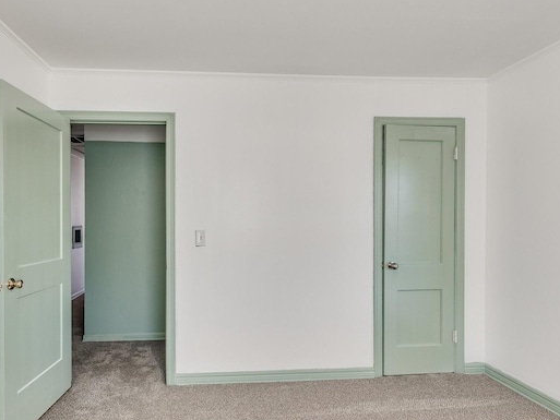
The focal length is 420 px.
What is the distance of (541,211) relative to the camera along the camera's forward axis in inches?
114

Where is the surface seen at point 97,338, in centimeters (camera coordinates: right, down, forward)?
(-195, 138, 441)

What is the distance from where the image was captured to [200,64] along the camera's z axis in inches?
121

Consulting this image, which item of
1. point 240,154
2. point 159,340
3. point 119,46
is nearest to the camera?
point 119,46

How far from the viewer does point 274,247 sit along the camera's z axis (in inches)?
129

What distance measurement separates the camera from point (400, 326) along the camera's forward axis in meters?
3.39

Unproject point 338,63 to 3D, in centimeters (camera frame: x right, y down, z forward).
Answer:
(42, -105, 308)

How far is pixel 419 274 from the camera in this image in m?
3.41

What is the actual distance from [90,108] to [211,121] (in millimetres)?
906

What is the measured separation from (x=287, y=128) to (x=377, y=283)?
141cm

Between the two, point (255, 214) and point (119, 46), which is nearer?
point (119, 46)

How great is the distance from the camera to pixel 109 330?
175 inches

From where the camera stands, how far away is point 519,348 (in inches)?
122

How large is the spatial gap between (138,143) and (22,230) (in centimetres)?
228

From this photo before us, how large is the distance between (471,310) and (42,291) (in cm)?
320

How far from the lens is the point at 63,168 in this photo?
2939 millimetres

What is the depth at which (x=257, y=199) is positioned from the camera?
3274 mm

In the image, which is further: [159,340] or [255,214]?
[159,340]

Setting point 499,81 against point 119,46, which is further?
point 499,81

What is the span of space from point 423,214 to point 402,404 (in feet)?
4.74

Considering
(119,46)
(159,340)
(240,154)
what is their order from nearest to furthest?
(119,46) < (240,154) < (159,340)

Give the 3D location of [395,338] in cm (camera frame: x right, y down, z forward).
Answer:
(93, 104, 338)

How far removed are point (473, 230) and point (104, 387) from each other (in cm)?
314
